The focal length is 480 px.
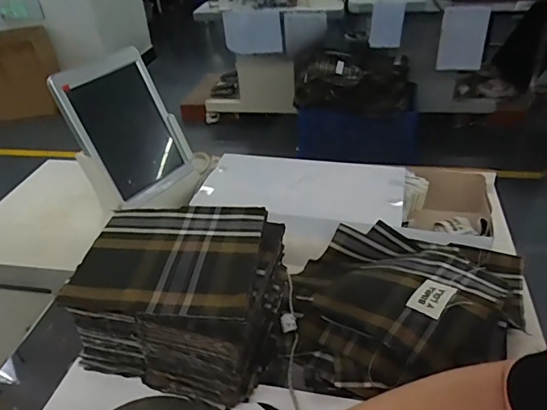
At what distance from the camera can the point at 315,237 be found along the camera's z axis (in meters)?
0.66

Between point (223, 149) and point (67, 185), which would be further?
point (223, 149)

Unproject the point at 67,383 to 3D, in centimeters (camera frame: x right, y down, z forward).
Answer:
(-20.4, 17.7, 47.3)

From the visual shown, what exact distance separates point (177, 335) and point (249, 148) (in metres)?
2.45

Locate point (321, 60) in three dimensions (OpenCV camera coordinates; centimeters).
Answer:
(22.7, -68.1, 225.7)

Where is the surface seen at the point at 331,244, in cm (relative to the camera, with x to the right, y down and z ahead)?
(8.0, 5.4, 65.9)

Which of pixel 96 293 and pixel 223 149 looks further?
pixel 223 149

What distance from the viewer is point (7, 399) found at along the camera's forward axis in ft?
1.54

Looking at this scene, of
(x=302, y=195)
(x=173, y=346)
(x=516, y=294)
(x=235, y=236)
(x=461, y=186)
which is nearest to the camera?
(x=173, y=346)

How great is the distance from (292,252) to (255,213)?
17.3 centimetres

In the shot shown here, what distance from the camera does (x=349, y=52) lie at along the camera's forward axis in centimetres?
254.3

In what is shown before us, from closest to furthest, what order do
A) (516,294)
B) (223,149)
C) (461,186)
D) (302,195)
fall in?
1. (516,294)
2. (461,186)
3. (302,195)
4. (223,149)

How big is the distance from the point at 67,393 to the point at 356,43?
2.40 m

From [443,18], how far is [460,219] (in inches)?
80.93

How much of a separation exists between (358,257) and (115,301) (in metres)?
0.34

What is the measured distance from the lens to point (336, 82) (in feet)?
7.34

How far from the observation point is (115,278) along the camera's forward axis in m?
0.47

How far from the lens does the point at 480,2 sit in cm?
247.7

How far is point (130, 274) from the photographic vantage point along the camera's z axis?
0.48m

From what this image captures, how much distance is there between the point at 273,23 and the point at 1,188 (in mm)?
1463

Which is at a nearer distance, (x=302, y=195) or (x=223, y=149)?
(x=302, y=195)

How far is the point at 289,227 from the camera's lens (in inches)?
25.92

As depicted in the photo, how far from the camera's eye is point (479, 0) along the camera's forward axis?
2.48 m
